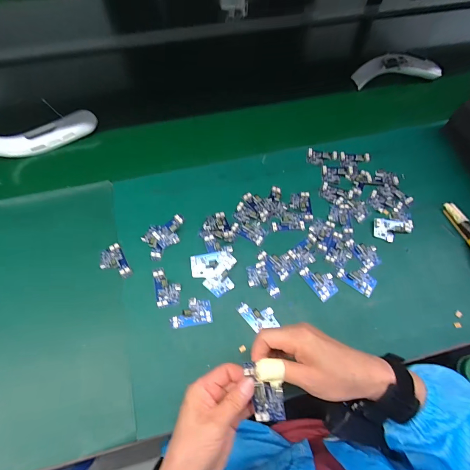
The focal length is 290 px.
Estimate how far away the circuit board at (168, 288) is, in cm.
42.4
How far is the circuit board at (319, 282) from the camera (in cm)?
43.2
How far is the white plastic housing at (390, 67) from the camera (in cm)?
64.2
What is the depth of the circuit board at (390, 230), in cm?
47.1
